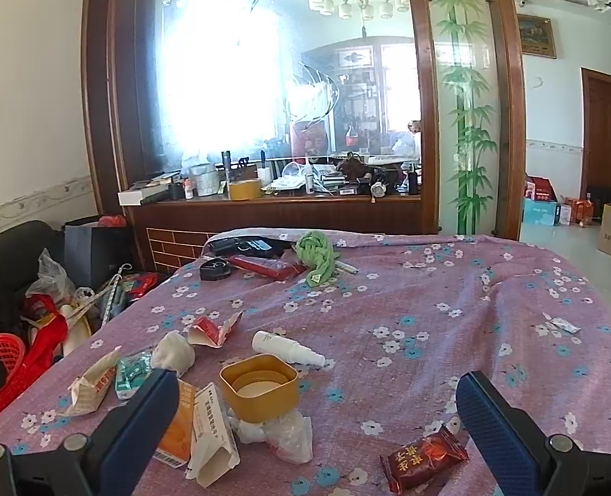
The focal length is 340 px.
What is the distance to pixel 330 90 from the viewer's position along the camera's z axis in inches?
40.03

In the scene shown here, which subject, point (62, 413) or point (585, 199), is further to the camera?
point (585, 199)

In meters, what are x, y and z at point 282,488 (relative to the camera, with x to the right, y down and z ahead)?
(-0.022, 0.207, 0.234)

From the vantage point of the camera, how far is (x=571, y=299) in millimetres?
457

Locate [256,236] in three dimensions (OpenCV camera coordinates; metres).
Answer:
(-0.118, -0.029, 0.805)

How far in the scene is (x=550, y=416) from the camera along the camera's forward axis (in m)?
0.251

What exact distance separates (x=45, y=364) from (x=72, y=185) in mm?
1145

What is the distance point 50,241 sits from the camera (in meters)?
1.161

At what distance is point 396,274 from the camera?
2.103ft

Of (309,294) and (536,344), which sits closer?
(536,344)

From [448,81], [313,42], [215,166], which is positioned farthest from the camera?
[215,166]

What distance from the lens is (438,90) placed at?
2.908 feet

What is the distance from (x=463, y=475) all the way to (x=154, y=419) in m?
0.270

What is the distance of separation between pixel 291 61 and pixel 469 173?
0.697 meters

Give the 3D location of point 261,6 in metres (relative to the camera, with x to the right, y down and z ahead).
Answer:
(-0.167, -0.887, 0.983)

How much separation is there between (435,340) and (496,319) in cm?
11.5

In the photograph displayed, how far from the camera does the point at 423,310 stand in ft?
1.657

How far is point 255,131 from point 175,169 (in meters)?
0.460

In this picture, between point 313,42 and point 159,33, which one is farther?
point 159,33

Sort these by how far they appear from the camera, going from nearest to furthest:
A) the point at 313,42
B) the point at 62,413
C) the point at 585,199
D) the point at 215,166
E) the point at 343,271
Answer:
the point at 62,413, the point at 343,271, the point at 313,42, the point at 215,166, the point at 585,199

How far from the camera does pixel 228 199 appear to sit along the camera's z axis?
1.074 m

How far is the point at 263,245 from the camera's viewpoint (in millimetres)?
755

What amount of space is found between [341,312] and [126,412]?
451mm
